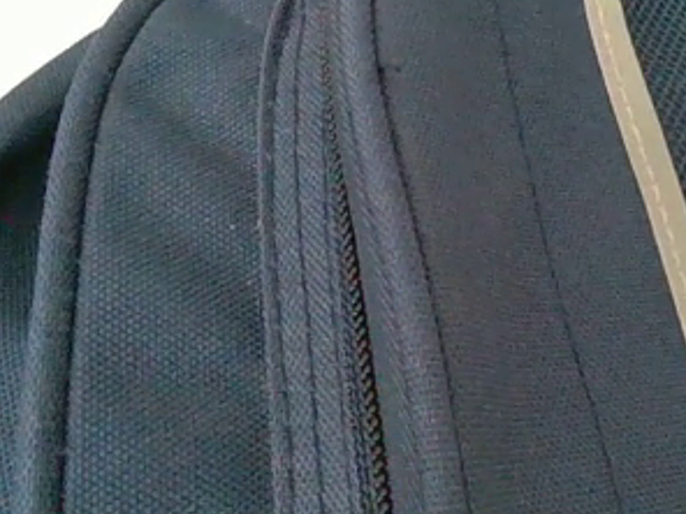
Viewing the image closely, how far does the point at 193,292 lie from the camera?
0.454ft

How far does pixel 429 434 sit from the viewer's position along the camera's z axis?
10.7 cm

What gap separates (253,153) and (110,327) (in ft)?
0.113

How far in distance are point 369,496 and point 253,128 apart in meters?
0.064

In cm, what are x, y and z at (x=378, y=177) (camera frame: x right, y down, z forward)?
(0.5, -1.1, 12.2)

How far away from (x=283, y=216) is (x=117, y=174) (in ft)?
0.099

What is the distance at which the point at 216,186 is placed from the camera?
14.6 cm

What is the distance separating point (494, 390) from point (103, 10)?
408 millimetres

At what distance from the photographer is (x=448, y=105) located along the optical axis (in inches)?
5.46

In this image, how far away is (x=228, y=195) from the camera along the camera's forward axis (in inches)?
5.69

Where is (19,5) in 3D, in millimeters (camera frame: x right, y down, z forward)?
(-167, -131, 502)

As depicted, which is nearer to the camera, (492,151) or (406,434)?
(406,434)

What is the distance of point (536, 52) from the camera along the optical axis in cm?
15.5

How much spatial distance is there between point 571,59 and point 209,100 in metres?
0.062

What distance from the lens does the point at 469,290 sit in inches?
5.05

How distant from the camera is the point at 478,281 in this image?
13.0 centimetres

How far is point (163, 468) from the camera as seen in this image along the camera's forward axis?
12.8cm

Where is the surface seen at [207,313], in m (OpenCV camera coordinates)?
(-0.020, 0.008, 0.137)

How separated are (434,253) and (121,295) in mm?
46

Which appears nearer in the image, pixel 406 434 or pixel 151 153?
pixel 406 434
